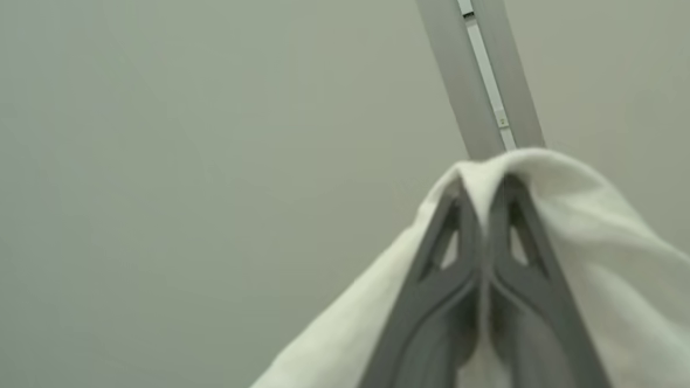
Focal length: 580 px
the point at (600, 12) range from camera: 0.485 m.
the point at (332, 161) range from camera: 0.658 m.
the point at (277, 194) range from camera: 0.703 m.
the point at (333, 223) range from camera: 0.681 m.
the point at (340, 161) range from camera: 0.653 m.
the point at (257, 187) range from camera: 0.714 m.
